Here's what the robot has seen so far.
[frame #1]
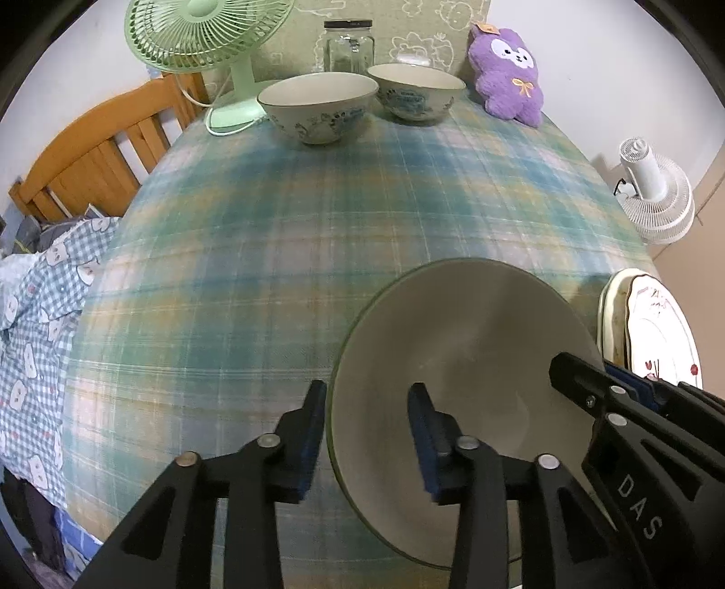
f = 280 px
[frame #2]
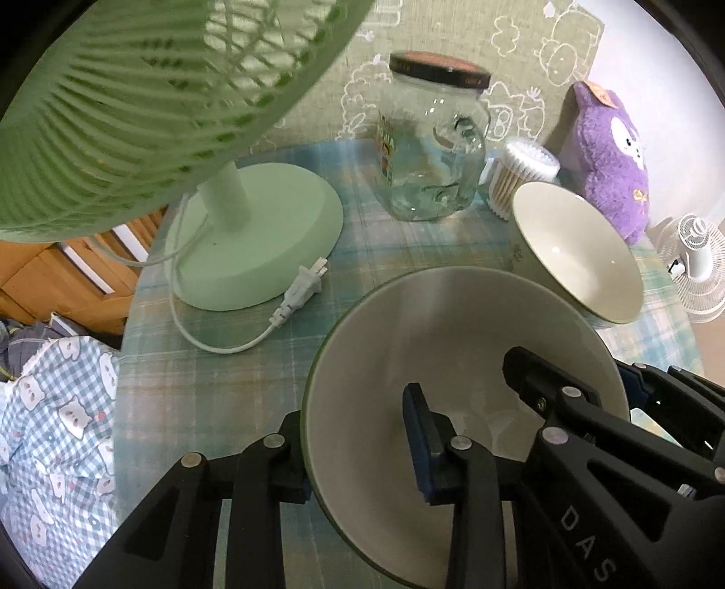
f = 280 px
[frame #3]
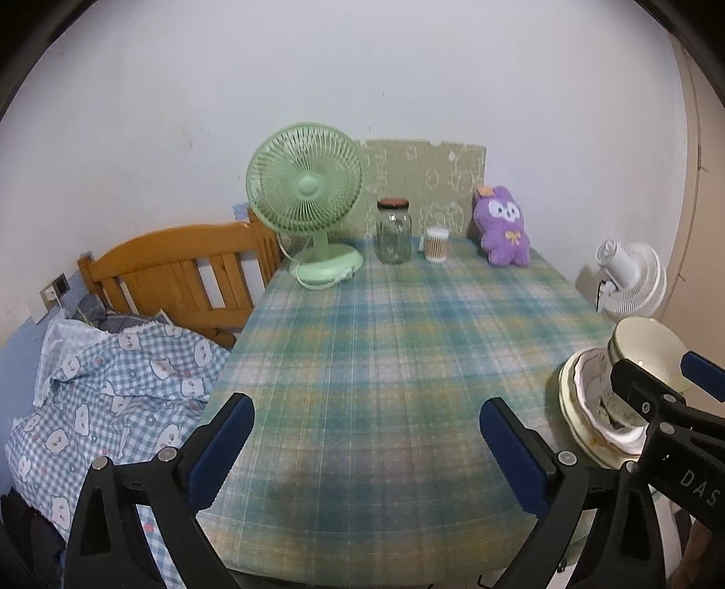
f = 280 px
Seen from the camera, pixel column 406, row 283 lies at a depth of 556 millimeters.
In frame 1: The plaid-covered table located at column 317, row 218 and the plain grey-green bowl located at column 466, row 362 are 161 millimeters apart.
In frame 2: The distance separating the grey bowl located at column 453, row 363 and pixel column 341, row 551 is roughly 128 millimeters.
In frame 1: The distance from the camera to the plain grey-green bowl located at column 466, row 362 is 133 millimeters.
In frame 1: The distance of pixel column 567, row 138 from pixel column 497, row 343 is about 535 millimeters.
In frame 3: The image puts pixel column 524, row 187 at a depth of 629 millimeters.
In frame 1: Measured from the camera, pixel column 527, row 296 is 113 millimeters away.
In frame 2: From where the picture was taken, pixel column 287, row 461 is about 73 millimeters away.
